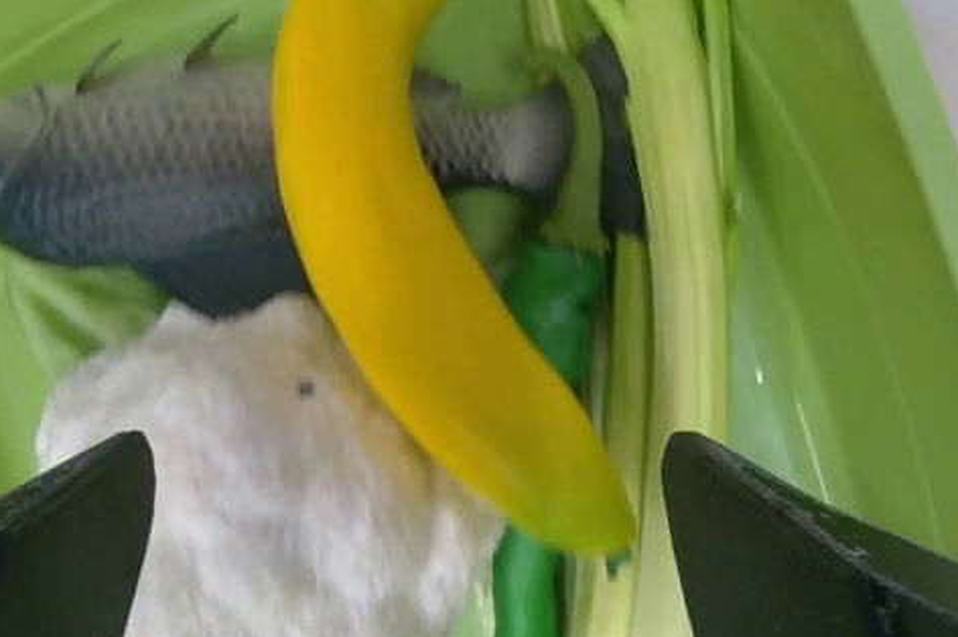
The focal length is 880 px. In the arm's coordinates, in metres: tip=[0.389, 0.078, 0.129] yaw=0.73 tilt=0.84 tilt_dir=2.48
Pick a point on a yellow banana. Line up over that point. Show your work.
Yellow banana: at (463, 378)
Where the gripper would land: (440, 421)
Gap right in the picture ≈ 0.005 m
Gap up in the picture ≈ 0.009 m
Picture right, in the arm's axes = (cos(yaw), sin(yaw)) = (cos(0.73), sin(0.73)) = (0.745, 0.667)
Picture up, in the arm's axes = (-sin(yaw), cos(yaw)) = (-0.667, 0.745)
Move = gap right × picture right + gap up × picture up = 0.005 × (0.745, 0.667) + 0.009 × (-0.667, 0.745) = (-0.002, 0.010) m
New position = tip + move = (0.389, 0.078) + (-0.002, 0.010) = (0.387, 0.088) m
Distance to move = √((-0.002)² + 0.010²) = 0.010 m
Lined up already (within 0.02 m)? 0.010 < 0.02, so yes
